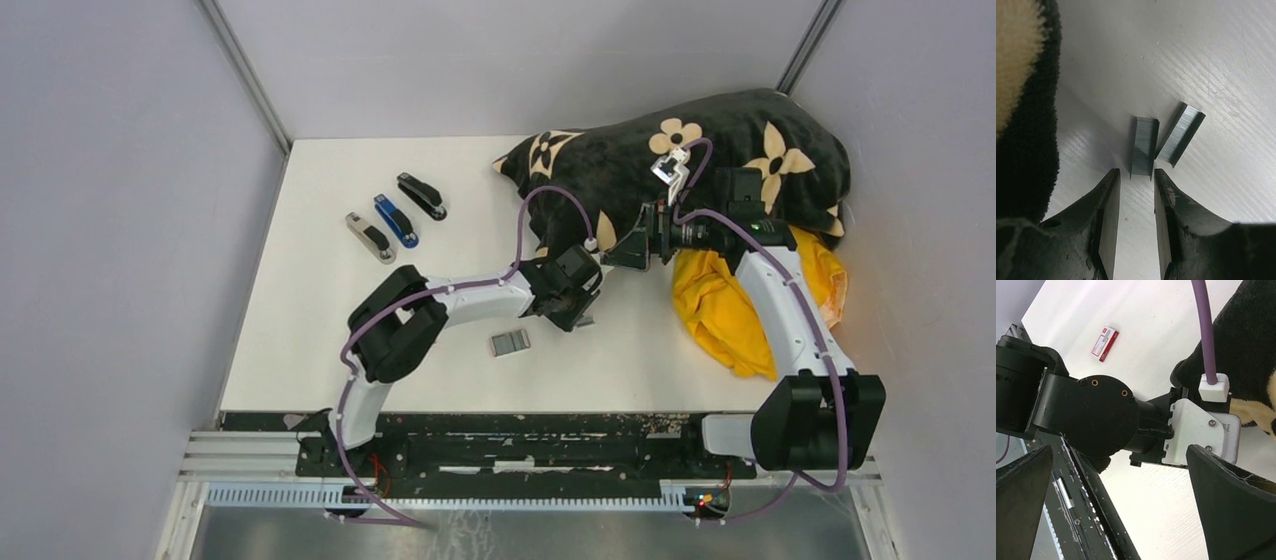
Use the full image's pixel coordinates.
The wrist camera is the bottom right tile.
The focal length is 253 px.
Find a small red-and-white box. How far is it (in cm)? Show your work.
Pixel: (1106, 343)
Endpoints: (1097, 356), (1112, 328)
Apparent span = √((1112 - 1097)² + (356 - 328)²) = 32 px
True span ≈ 6.4 cm
Depth = focal length × true span / apparent span = 253 × 6.4 / 32 = 50.6 cm
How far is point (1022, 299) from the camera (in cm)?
78.6
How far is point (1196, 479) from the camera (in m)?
0.13
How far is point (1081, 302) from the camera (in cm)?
60.7
